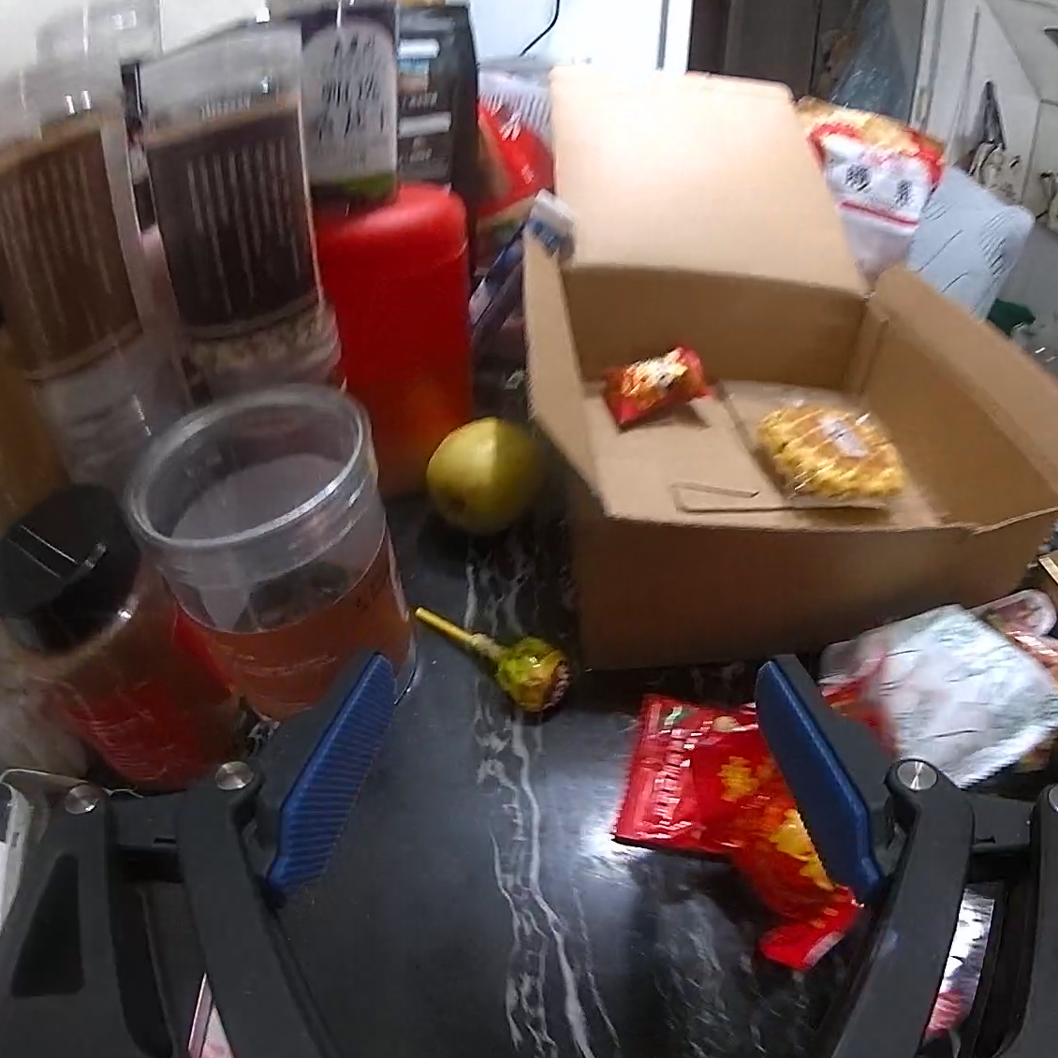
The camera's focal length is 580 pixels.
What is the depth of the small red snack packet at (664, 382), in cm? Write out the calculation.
Physical span ~ 6.8 cm
Edges: (606, 404), (703, 369)
Apparent span = sqrt((703 - 606)**2 + (404 - 369)**2) = 103 px
Depth = focal length * physical span / apparent span = 580 * 6.8 / 103 = 38.3 cm
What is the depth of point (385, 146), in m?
0.199
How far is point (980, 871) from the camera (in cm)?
5.6
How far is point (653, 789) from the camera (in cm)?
18.9
